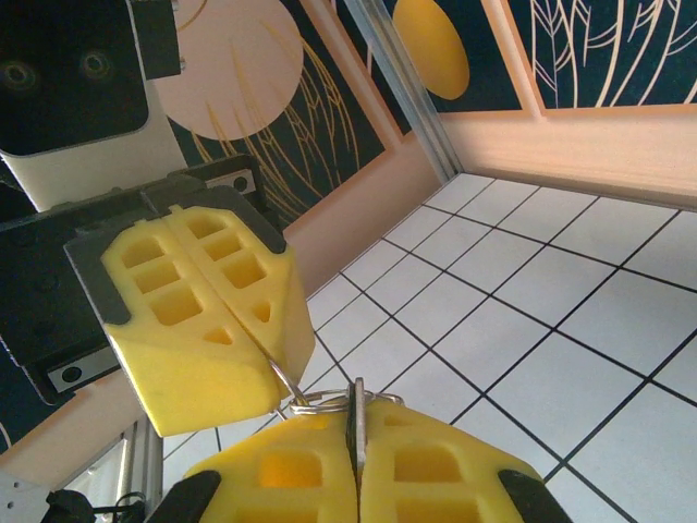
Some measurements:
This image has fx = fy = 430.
Tell me the gap between the fingertips and the key @ (357, 433). Answer: 21 millimetres
